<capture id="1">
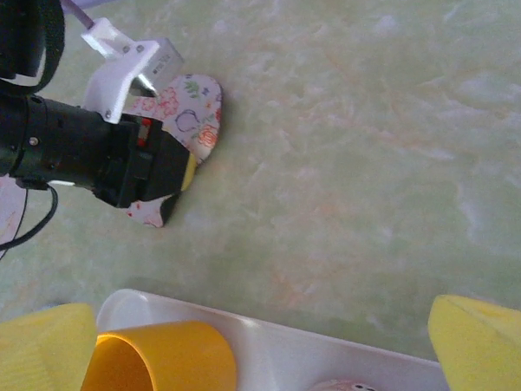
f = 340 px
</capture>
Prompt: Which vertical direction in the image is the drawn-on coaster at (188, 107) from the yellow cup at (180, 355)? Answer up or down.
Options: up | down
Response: up

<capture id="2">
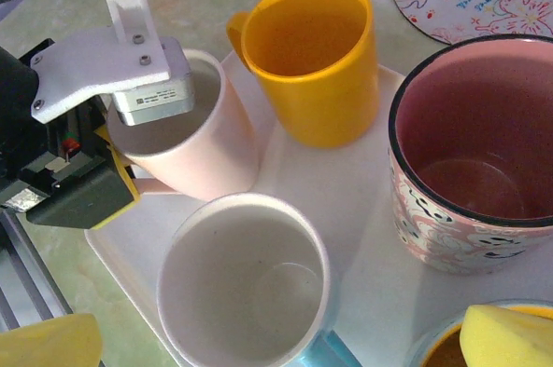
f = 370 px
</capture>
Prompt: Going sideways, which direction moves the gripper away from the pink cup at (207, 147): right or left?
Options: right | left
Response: right

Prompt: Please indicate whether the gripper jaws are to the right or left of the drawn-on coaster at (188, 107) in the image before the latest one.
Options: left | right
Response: right

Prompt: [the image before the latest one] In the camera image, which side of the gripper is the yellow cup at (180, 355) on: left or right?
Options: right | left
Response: left

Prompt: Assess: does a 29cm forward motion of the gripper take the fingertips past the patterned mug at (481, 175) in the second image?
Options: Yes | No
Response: Yes

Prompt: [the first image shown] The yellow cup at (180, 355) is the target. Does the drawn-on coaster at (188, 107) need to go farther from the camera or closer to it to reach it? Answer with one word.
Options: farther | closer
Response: closer

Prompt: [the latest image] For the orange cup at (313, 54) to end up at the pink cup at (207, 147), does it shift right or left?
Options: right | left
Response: left

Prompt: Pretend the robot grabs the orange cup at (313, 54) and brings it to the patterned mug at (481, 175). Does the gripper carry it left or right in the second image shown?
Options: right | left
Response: right

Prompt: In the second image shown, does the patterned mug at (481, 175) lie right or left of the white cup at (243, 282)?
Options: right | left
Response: right

